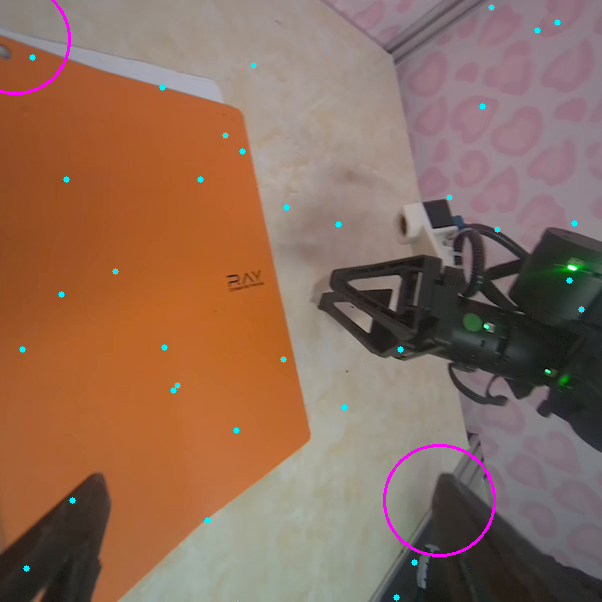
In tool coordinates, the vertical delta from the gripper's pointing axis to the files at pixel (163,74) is 5 in up.
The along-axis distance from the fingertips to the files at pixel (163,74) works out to 11 in.
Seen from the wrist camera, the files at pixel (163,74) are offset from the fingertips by 3 in to the left.
